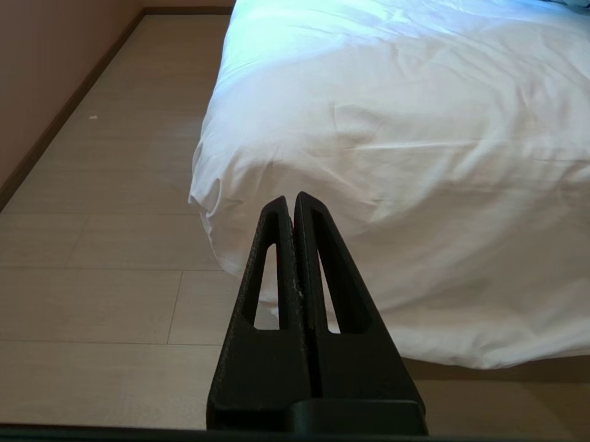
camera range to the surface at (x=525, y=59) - 45.8 centimeters
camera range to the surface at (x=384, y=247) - 42.6 centimeters
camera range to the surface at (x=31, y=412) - 69.7 centimeters
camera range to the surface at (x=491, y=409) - 77.8 centimeters
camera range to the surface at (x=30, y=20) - 122.8 centimeters
